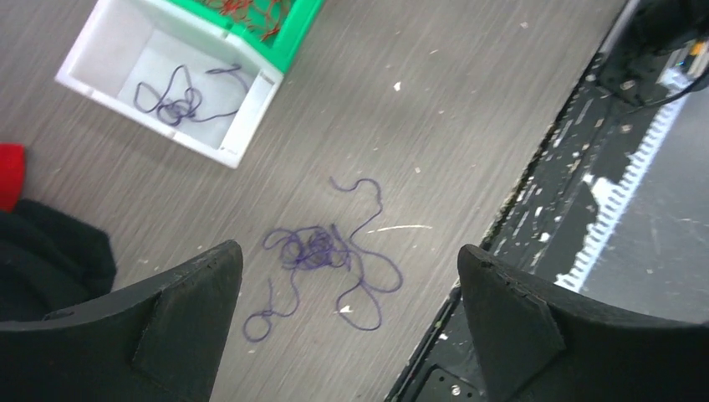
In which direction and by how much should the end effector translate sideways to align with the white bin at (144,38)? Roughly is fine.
Just about 24 cm left.
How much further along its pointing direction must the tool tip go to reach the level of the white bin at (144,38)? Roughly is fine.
Estimated 33 cm.
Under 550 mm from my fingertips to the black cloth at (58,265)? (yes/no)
yes
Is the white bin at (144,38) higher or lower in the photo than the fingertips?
The white bin at (144,38) is higher in the photo.
